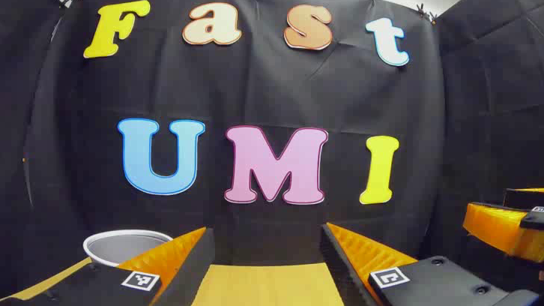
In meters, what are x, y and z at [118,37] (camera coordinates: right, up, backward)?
(-0.660, 0.541, -0.743)

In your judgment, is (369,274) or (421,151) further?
(421,151)

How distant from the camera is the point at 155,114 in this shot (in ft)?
2.501

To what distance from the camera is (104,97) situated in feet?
2.422

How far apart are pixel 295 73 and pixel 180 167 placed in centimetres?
55.8

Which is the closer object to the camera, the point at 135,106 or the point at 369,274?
the point at 369,274

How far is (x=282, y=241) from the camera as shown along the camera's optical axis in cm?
82.8

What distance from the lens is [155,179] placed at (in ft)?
2.513

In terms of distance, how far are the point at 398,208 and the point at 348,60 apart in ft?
2.382

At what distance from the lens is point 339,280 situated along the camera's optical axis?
0.104 metres

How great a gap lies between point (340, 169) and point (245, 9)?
802 mm

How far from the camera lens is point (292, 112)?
0.812 meters

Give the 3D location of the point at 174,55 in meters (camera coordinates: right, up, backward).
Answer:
(-0.366, 0.402, -0.760)

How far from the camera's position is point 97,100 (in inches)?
28.95

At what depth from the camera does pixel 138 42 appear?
2.433 feet

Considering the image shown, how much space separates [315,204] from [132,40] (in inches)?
40.28

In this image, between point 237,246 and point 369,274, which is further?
point 237,246

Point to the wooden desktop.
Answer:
(270, 294)
